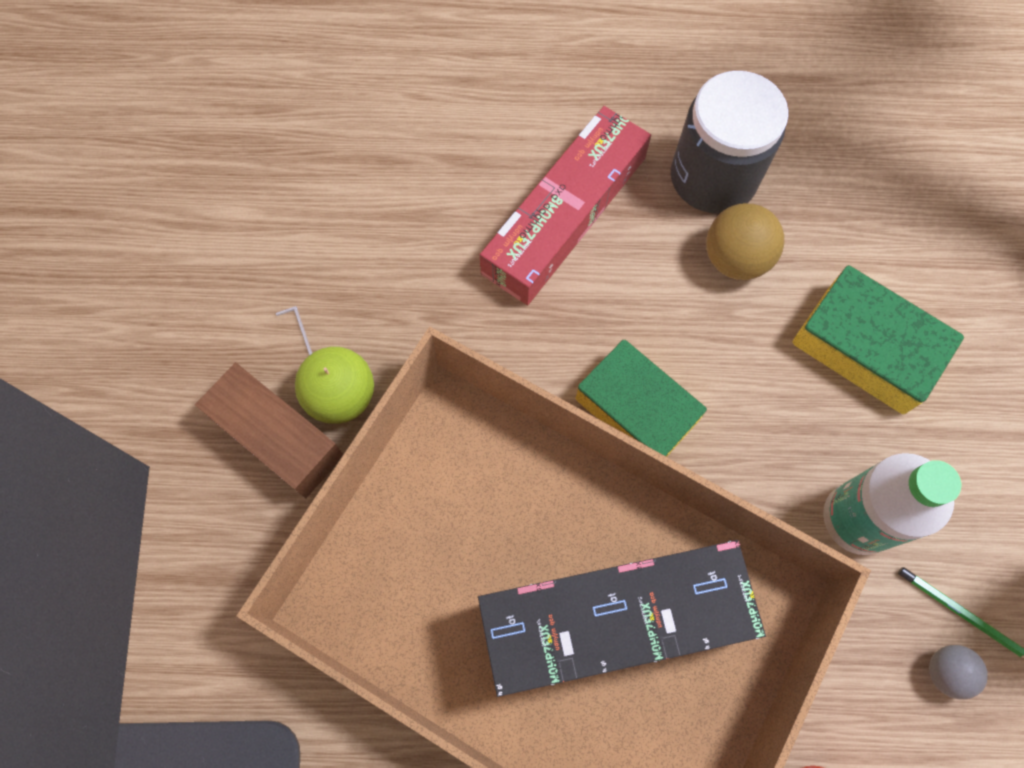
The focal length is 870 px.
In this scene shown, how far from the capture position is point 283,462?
69.2 cm

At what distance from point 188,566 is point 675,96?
0.62 m

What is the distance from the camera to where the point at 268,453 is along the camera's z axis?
2.278ft

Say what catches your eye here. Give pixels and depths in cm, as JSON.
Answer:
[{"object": "ball", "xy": [958, 672], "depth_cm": 64.5}]

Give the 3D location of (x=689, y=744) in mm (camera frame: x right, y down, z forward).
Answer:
(135, 275, 661)

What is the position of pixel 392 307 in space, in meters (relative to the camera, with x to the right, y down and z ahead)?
(-0.108, -0.069, 0.780)

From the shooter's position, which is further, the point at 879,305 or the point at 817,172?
the point at 817,172

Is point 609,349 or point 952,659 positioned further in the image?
point 609,349

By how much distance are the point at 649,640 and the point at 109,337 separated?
1.738 feet

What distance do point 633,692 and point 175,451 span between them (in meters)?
0.43

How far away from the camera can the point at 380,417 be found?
0.68m

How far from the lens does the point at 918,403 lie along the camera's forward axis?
28.27 inches

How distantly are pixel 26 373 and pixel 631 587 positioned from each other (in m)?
0.55

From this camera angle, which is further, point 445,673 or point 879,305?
point 879,305

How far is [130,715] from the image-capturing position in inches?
26.33

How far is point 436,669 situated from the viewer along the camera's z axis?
26.67 inches

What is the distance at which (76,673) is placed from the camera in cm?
48.1

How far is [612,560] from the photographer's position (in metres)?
0.70
